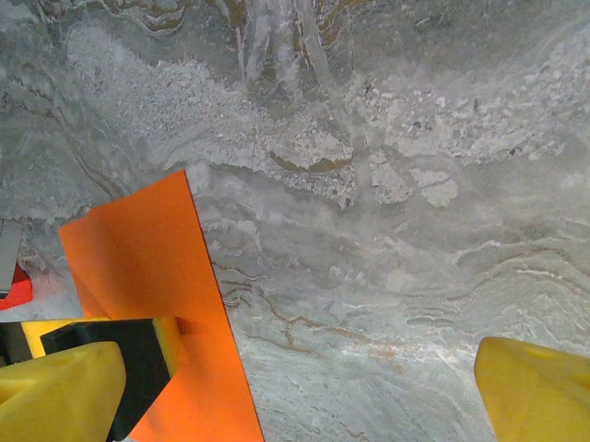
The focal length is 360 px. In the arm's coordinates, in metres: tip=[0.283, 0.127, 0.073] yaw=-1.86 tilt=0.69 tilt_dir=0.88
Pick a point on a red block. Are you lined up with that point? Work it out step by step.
Red block: at (21, 289)
Where the gripper would land if it went straight down: (391, 287)
Offset right in the picture ≈ -0.403 m
Offset up in the picture ≈ -0.086 m
Picture right, in the arm's axes = (cos(yaw), sin(yaw)) = (cos(-1.86), sin(-1.86)) = (-0.285, -0.958)
Picture up, in the arm's axes = (-sin(yaw), cos(yaw)) = (0.958, -0.285)
Move = offset right × picture right + offset up × picture up = -0.403 × (-0.285, -0.958) + (-0.086) × (0.958, -0.285) = (0.032, 0.411) m
New position = tip + move = (0.283, 0.127) + (0.032, 0.411) = (0.315, 0.538) m
Length of the move = √(0.032² + 0.411²) = 0.412 m
Lined up (within 0.02 m)? 0.412 ≥ 0.02, so no
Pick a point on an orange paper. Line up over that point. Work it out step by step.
Orange paper: at (138, 257)
Where the gripper would land if it went straight down: (391, 287)
Offset right in the picture ≈ -0.179 m
Offset up in the picture ≈ -0.017 m (measured in the arm's xy plane; from this camera angle, the point appears above the landing spot)
Picture right, in the arm's axes = (cos(yaw), sin(yaw)) = (cos(-1.86), sin(-1.86)) = (-0.285, -0.958)
Picture up, in the arm's axes = (-sin(yaw), cos(yaw)) = (0.958, -0.285)
Move = offset right × picture right + offset up × picture up = -0.179 × (-0.285, -0.958) + (-0.017) × (0.958, -0.285) = (0.035, 0.176) m
New position = tip + move = (0.283, 0.127) + (0.035, 0.176) = (0.318, 0.303) m
Length of the move = √(0.035² + 0.176²) = 0.179 m
Already lined up (within 0.02 m)? 0.179 ≥ 0.02, so no
